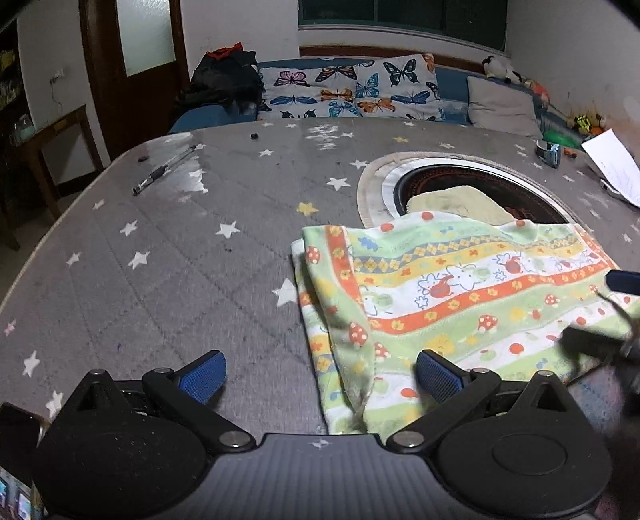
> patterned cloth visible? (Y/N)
Y
